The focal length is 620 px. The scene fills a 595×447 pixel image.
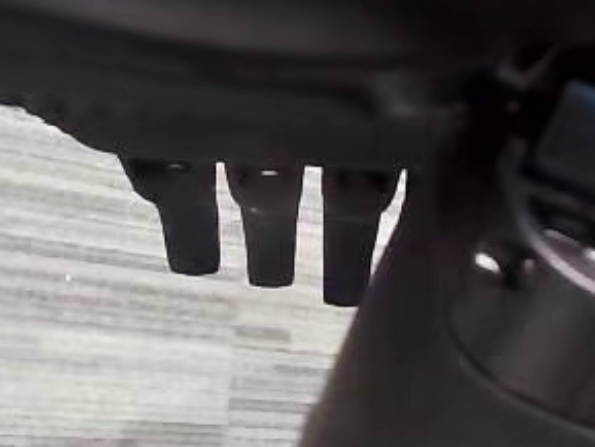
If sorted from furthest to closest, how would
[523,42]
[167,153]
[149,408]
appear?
1. [149,408]
2. [167,153]
3. [523,42]

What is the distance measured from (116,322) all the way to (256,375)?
147 millimetres

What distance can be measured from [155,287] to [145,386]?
0.100 m

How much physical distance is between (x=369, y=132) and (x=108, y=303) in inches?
23.23

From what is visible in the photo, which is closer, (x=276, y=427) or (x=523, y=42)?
(x=523, y=42)

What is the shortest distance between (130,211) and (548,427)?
0.631 m

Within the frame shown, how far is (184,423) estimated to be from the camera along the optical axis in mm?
595

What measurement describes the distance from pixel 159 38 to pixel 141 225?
0.616 m

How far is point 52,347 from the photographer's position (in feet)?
1.942

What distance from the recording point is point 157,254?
2.126 feet

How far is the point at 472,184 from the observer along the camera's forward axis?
0.197 feet

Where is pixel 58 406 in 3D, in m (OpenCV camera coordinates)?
(-0.219, 0.170, 0.574)

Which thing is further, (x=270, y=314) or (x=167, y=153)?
(x=270, y=314)

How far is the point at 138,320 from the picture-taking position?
62.0cm

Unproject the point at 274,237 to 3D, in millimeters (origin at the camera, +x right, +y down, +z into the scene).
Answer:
(-5, 4, 149)

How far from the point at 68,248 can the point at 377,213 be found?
1.826 ft

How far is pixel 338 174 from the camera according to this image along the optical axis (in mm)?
113

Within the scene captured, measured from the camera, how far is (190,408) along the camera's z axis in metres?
0.601

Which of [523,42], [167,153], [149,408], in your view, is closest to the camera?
[523,42]

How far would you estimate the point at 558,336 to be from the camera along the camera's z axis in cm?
5.4

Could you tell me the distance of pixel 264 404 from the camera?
0.621 metres

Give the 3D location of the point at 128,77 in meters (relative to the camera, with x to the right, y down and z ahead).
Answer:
(-0.016, -0.013, 0.063)

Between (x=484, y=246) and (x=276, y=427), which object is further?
(x=276, y=427)
